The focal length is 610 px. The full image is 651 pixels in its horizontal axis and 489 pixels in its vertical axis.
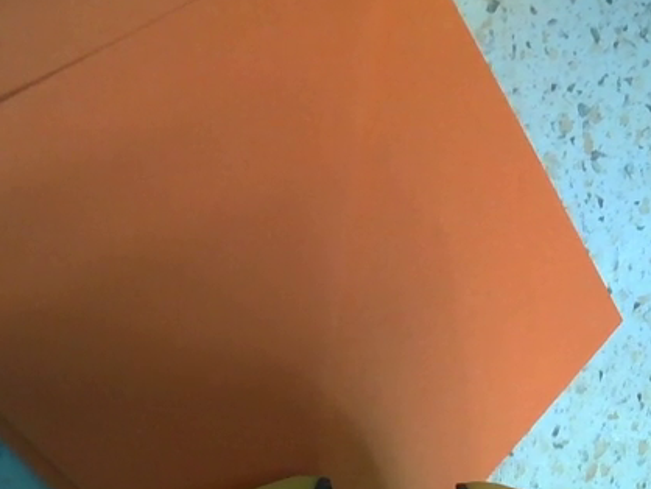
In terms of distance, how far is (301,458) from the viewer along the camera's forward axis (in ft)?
0.304

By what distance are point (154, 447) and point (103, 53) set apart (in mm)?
53

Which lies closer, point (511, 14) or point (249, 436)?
point (249, 436)

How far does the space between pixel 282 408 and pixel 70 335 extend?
0.103 ft

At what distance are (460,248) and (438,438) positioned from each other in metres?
0.033

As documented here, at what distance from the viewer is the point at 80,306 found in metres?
0.081

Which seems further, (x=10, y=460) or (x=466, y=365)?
(x=466, y=365)

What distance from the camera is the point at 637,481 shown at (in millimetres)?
123

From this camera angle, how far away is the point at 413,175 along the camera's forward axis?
0.335 feet

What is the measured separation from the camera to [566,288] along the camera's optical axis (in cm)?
11.6

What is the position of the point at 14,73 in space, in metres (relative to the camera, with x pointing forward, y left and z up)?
(0.080, 0.038, 0.021)

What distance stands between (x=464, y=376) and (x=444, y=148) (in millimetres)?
40

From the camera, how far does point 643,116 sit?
0.126m

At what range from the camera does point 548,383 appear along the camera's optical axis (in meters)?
0.113

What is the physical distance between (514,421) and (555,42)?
7.3 cm

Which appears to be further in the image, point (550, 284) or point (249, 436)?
point (550, 284)

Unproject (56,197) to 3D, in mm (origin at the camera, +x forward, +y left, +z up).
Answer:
(81, 34, 6)

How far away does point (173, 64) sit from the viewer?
8.7 centimetres

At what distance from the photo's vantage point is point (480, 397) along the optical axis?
0.106m

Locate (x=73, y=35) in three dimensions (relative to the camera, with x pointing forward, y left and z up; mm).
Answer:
(82, 32, 27)
